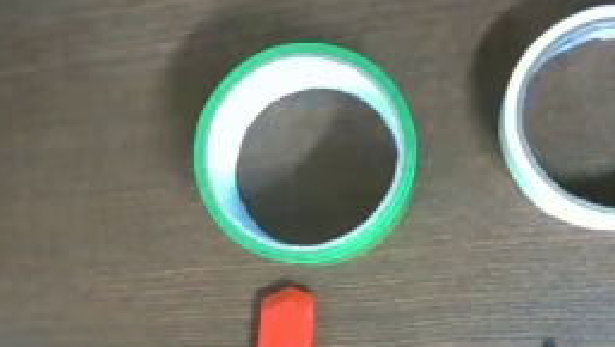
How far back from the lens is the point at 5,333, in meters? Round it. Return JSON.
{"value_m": 0.37}
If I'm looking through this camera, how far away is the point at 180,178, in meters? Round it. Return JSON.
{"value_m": 0.37}
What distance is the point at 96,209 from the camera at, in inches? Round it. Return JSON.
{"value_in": 15}
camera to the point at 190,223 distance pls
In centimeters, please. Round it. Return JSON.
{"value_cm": 37}
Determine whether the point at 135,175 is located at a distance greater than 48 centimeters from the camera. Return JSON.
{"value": false}
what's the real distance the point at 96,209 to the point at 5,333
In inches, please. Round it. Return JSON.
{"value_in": 3}
